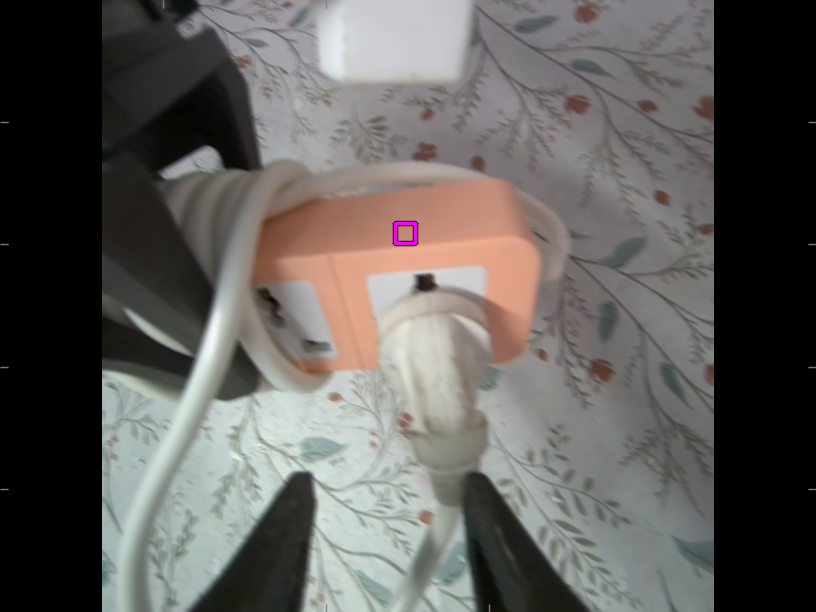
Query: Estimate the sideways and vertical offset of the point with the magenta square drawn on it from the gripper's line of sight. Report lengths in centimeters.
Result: right: 0.4 cm, up: 6.1 cm
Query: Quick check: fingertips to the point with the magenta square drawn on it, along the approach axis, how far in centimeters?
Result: 2.8 cm
